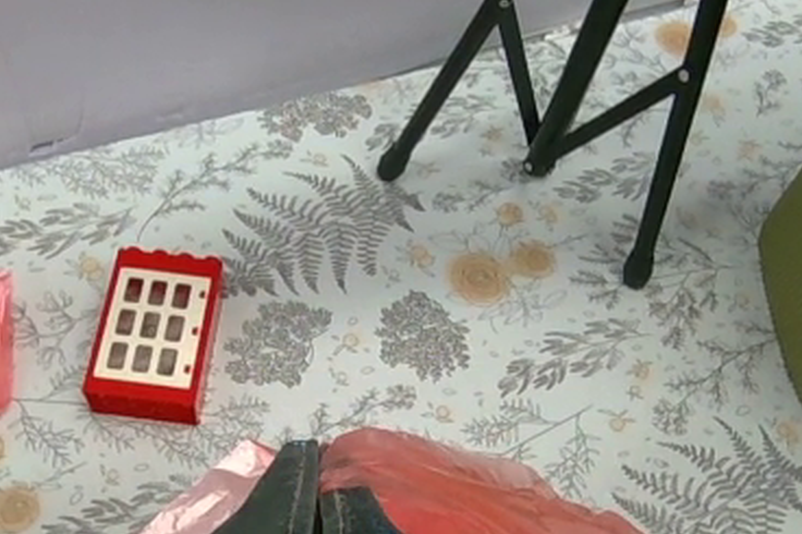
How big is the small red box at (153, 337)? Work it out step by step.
Real size ≈ 10.0 cm
Endpoints: (139, 417), (168, 254)
Size in pixels = sqrt((168 - 139)^2 + (417 - 254)^2) = 166 px
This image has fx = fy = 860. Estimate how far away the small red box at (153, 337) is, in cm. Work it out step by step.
Depth = focal length * real size / size in pixels = 860 * 10.0 / 166 = 51.8 cm
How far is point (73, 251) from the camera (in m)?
0.55
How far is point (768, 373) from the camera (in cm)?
54.3
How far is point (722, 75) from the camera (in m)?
0.66
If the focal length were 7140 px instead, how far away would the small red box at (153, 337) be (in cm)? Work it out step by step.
Depth = focal length * real size / size in pixels = 7140 * 10.0 / 166 = 430.1 cm
